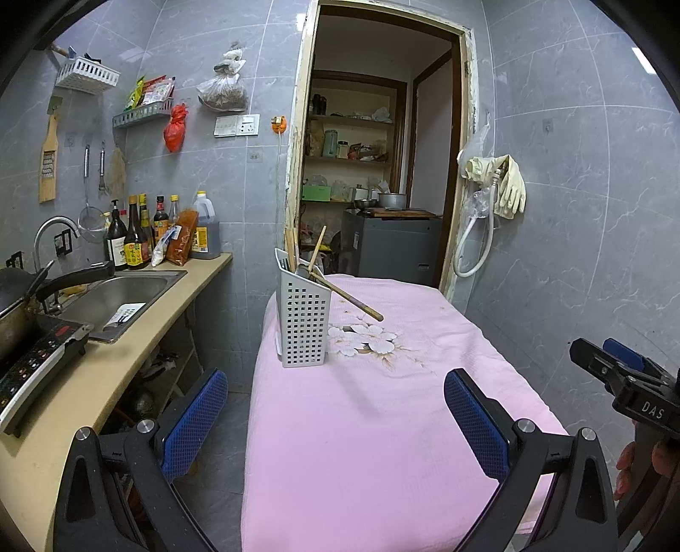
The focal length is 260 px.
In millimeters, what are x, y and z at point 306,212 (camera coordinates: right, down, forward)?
(-264, -730, 2213)

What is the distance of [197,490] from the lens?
0.709 meters

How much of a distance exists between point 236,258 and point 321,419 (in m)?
0.818

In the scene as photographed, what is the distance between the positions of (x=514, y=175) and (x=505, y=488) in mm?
1006

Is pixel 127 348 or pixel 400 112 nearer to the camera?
pixel 127 348

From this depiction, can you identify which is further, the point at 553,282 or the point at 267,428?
the point at 553,282

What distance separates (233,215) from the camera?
905 millimetres

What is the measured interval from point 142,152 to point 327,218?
1.678 meters

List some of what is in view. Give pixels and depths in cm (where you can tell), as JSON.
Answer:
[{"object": "doorway", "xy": [374, 170], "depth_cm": 212.1}, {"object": "pink cloth", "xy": [383, 425], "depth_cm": 31.1}, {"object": "induction cooker", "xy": [34, 361]}, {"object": "sink", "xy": [115, 297], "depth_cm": 66.6}, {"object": "white perforated utensil holder", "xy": [303, 325], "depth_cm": 38.1}, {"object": "wooden-handled utensil", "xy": [353, 302]}]

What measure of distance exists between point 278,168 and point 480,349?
33.94 inches

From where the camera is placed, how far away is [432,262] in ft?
4.866

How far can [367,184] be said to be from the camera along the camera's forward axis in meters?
2.163

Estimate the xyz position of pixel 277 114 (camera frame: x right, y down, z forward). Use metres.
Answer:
(-0.215, -0.665, 0.769)

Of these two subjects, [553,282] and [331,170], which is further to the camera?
[331,170]

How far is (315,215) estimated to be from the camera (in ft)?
7.300

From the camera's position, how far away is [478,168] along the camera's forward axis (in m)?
0.803

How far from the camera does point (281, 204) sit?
92.0 cm

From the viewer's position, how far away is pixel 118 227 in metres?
0.673
